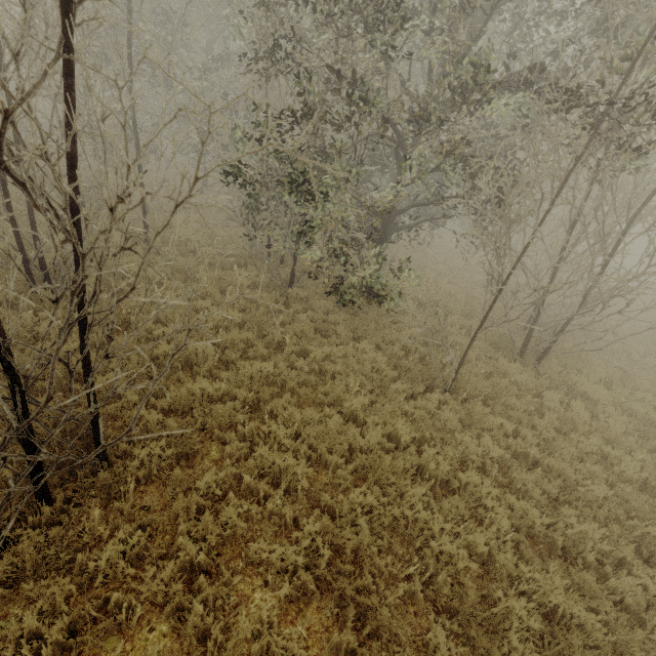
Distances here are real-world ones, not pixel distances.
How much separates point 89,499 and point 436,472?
5231 millimetres

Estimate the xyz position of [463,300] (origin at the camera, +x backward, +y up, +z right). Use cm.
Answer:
(-1354, 112, 561)

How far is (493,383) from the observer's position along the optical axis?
8.37 meters

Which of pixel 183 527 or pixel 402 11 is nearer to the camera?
pixel 183 527

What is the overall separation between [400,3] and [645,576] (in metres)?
9.75

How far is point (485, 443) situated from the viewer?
6461mm

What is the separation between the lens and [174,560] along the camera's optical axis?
4027mm

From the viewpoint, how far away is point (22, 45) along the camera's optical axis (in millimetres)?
2721

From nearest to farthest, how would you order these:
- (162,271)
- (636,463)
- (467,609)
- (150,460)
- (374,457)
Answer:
(467,609)
(150,460)
(374,457)
(636,463)
(162,271)

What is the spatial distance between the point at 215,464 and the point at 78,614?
2194 millimetres

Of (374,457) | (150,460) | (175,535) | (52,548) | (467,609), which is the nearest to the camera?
(52,548)

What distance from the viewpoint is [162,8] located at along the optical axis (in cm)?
1323

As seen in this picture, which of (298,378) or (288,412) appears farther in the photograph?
(298,378)

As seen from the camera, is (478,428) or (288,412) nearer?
(288,412)

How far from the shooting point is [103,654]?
324 cm

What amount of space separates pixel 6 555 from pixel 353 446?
15.0 feet

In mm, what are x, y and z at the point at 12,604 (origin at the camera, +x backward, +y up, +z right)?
(-3396, -2860, -3264)

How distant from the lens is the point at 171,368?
6.85m

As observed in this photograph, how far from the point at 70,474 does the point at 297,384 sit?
13.5 ft

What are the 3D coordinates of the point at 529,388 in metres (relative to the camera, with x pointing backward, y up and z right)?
(-8.74, -1.63, 5.37)

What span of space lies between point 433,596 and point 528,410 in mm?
5396

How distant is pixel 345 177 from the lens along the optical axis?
23.0ft

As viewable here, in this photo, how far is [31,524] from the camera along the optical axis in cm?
382
